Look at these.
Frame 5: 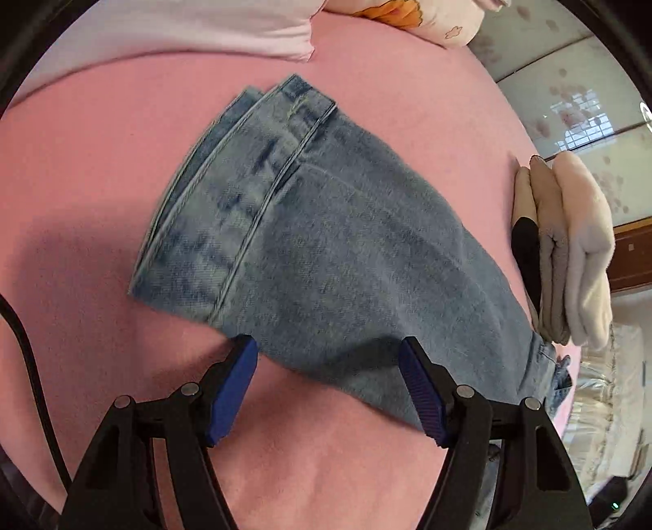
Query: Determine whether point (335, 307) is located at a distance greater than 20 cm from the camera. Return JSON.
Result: {"estimate": false}
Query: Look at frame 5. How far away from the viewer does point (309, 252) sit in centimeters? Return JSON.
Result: {"estimate_cm": 11.0}
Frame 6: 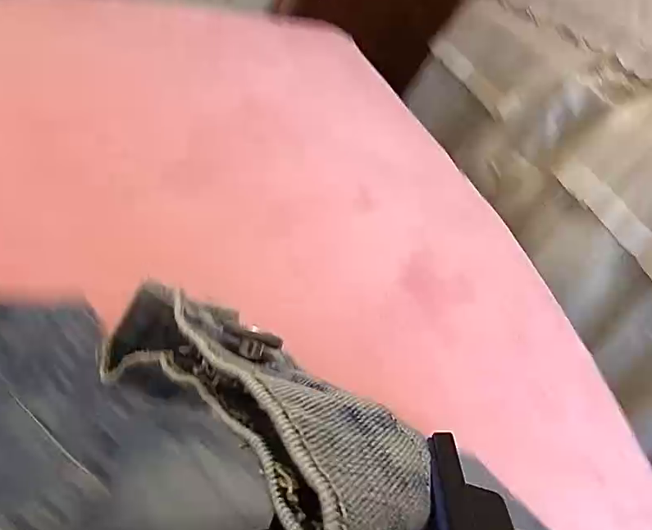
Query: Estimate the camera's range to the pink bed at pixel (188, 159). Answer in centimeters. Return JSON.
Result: {"estimate_cm": 62.2}
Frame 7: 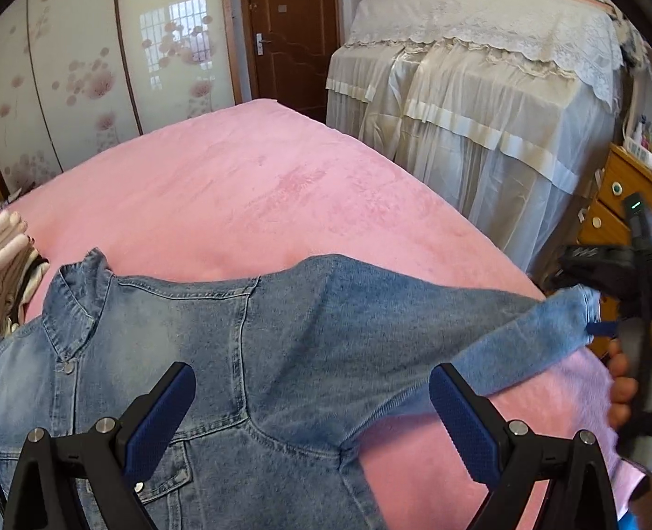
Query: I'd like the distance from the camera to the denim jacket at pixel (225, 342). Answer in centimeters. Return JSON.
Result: {"estimate_cm": 28.1}
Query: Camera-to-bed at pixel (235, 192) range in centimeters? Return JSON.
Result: {"estimate_cm": 52.5}
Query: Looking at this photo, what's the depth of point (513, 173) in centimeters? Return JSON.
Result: {"estimate_cm": 78.9}
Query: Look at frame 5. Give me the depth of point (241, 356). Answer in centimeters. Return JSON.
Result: {"estimate_cm": 8.7}
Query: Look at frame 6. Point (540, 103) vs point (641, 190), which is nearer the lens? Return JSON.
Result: {"estimate": "point (641, 190)"}
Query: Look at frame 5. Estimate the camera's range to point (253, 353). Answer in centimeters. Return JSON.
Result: {"estimate_cm": 9.7}
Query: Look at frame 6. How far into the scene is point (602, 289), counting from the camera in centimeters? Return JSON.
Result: {"estimate_cm": 107.2}
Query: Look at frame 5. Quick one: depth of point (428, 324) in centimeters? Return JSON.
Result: {"estimate_cm": 14.0}
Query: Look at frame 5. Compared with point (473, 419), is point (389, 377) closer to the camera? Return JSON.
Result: {"estimate": false}
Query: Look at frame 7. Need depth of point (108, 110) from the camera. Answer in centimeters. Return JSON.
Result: {"estimate_cm": 137.8}
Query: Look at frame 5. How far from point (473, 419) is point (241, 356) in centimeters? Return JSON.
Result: {"estimate_cm": 8.2}
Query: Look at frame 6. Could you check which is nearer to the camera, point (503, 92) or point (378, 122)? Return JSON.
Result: {"estimate": "point (378, 122)"}
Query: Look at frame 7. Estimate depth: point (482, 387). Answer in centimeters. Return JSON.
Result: {"estimate_cm": 21.7}
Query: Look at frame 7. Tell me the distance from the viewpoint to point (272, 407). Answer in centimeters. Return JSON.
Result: {"estimate_cm": 22.5}
